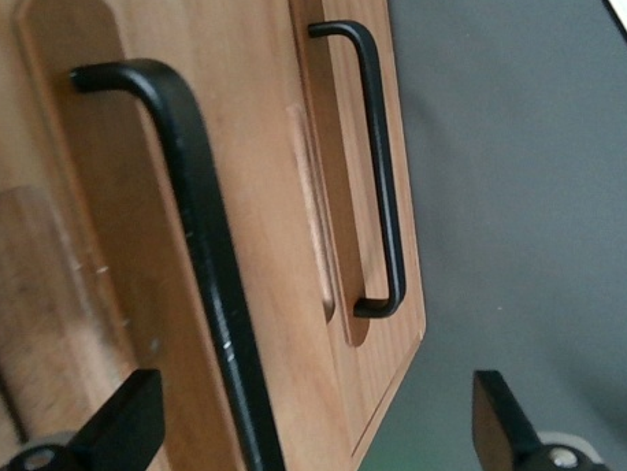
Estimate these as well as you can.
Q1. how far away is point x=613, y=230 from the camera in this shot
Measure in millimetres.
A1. 360

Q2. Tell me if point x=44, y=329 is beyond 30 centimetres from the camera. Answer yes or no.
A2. no

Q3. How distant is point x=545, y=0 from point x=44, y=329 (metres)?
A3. 0.333

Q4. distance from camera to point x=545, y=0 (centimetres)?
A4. 32.2

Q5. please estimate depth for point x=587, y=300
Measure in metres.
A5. 0.390

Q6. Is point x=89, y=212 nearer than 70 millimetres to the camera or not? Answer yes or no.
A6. no

